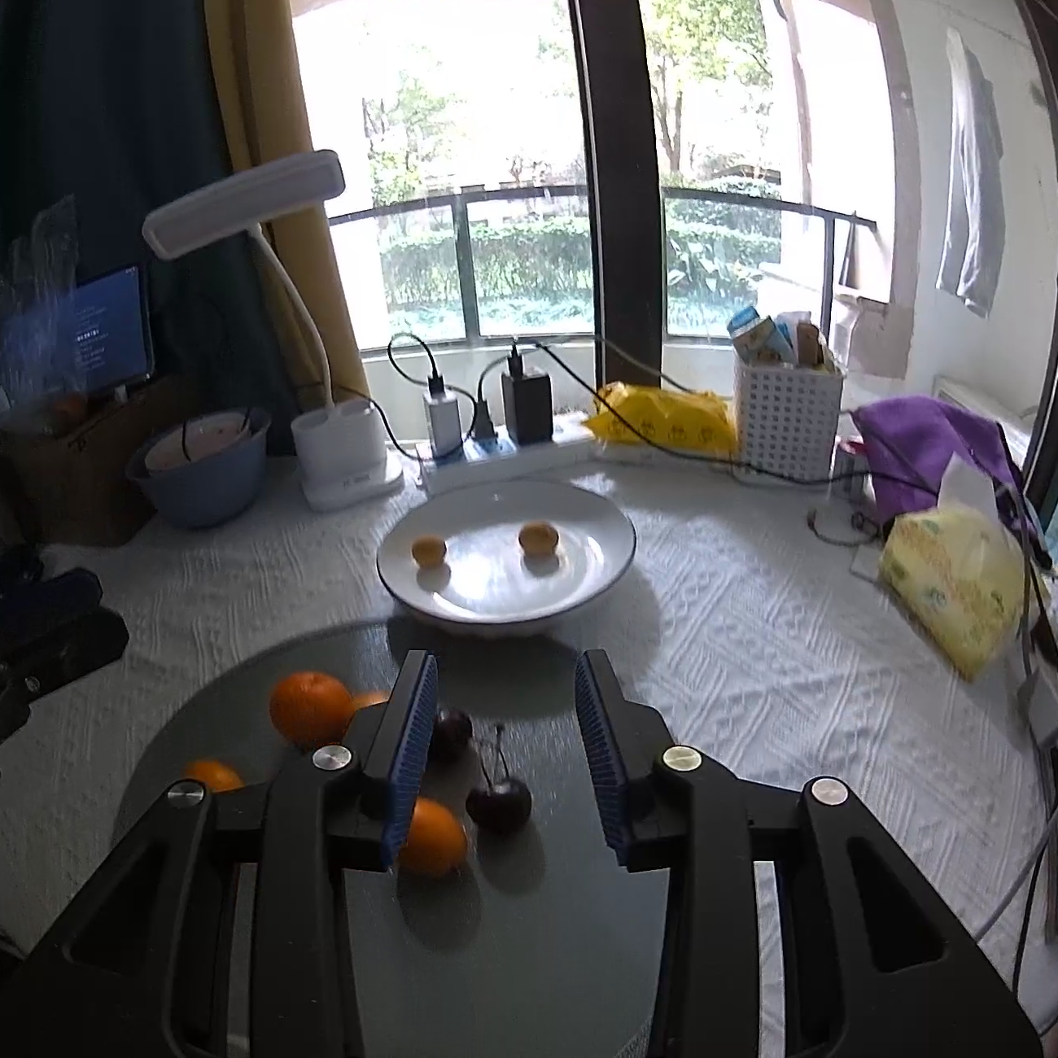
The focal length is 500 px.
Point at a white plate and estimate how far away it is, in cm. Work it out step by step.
Pixel: (595, 561)
Endpoints: (376, 567), (635, 538)
Span in the image = sqrt((635 - 376)**2 + (567 - 538)**2) = 261 px
Physical span ~ 17.6 cm
Distance = focal length * physical span / span in the image = 500 * 17.6 / 261 = 33.7 cm
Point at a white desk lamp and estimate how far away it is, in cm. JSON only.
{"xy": [342, 465], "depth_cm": 48.8}
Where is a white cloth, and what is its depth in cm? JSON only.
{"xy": [754, 650], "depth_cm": 27.0}
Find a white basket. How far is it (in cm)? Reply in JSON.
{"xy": [785, 422], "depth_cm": 38.1}
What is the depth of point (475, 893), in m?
0.17
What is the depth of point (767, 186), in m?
1.49
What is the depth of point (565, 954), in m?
0.14
